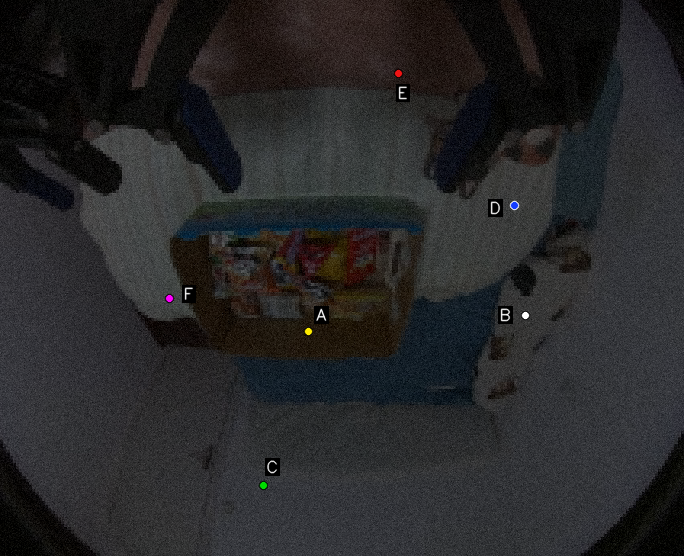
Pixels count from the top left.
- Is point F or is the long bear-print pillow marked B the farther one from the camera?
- The long bear-print pillow marked B is more distant.
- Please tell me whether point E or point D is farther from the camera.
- The more distant is point D.
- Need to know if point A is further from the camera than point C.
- No
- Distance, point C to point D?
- Straight line: 1.770m.
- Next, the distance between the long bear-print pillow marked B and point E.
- It comes to 1.001m.
